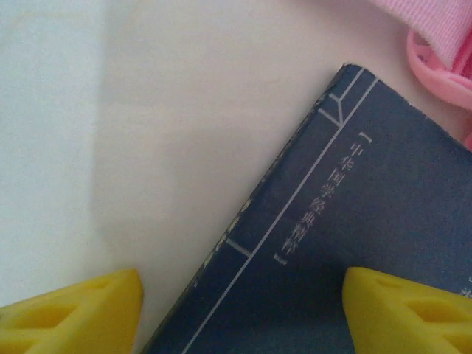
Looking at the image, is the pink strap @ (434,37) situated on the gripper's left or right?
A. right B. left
A
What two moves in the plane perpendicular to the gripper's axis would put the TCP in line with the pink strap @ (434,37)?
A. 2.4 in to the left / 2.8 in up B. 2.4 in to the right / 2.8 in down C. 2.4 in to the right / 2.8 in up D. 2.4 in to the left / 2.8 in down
C
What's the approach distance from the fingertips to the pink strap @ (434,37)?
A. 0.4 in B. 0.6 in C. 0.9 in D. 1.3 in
D
